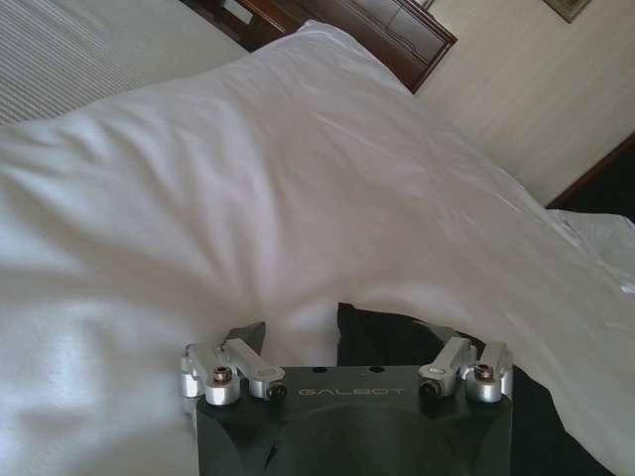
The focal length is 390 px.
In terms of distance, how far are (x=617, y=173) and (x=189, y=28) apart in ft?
10.536

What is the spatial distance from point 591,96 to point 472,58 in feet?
2.980

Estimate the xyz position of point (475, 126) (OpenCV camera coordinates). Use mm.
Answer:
(1206, -913, 3036)

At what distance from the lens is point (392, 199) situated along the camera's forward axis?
42.8cm

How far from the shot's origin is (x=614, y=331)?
0.595 metres

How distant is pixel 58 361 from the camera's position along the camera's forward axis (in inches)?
5.12

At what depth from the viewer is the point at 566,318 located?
1.638 ft

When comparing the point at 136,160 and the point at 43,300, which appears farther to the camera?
the point at 136,160

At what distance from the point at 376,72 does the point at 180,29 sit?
19.55 inches

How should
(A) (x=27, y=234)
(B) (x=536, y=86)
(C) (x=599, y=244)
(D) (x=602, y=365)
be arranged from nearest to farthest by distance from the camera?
(A) (x=27, y=234)
(D) (x=602, y=365)
(C) (x=599, y=244)
(B) (x=536, y=86)

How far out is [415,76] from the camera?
2518 millimetres

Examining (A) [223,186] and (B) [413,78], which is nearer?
(A) [223,186]

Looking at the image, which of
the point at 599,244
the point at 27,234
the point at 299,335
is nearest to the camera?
the point at 27,234

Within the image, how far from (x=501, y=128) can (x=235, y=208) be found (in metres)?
3.244

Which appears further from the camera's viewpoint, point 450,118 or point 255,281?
point 450,118

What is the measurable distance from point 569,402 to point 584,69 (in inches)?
126.55

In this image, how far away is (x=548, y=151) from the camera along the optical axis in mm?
3049

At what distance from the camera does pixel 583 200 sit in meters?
3.059

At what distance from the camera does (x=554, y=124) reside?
9.664ft

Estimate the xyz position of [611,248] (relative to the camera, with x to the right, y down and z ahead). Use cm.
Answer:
(87.1, 1.4, 116.6)

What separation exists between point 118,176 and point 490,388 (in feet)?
0.659

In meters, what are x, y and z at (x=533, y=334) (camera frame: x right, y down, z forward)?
(0.215, 0.092, 0.395)

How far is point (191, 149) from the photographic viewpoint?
26.7cm
